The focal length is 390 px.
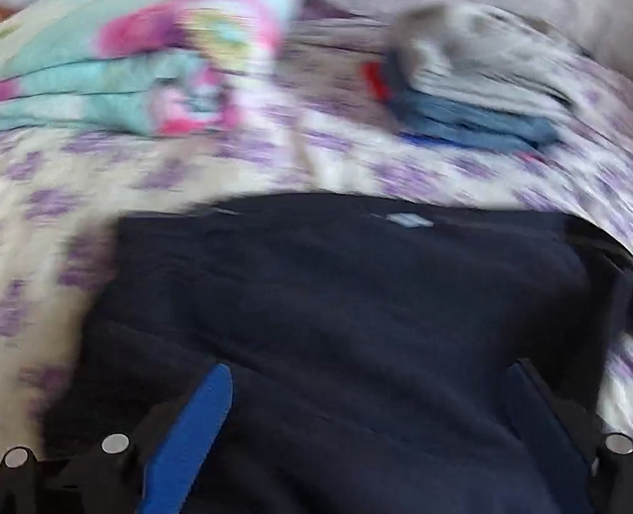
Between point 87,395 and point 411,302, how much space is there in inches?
7.46

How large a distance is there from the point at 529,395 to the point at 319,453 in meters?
0.098

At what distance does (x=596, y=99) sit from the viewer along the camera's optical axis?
22.82 inches

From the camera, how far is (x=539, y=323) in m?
0.242

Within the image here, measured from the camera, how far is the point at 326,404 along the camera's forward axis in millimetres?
173

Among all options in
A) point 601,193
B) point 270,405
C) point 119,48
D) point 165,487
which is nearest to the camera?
point 165,487

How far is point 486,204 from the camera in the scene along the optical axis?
1.134 feet

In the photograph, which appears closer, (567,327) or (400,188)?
(567,327)

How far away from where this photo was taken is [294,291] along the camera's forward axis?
219mm

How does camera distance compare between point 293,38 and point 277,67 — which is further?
point 293,38

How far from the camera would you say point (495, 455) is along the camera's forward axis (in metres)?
0.164

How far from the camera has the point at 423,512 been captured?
0.435 feet

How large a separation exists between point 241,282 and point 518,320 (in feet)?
0.607

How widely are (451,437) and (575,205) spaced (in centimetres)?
35.4

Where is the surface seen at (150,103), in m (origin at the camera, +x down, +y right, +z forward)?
(-0.140, -0.157, 0.315)

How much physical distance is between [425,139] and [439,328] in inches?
10.76

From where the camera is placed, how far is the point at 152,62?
0.300 m

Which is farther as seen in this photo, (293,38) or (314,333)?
(293,38)

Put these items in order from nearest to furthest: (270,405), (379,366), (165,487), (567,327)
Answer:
(165,487), (270,405), (379,366), (567,327)

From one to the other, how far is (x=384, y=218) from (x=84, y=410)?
23.8cm

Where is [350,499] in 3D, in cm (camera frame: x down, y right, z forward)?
(10.0, 1.1, 13.7)

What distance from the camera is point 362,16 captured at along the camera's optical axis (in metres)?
0.617

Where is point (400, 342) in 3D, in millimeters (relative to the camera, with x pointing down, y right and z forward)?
(48, 46, 208)
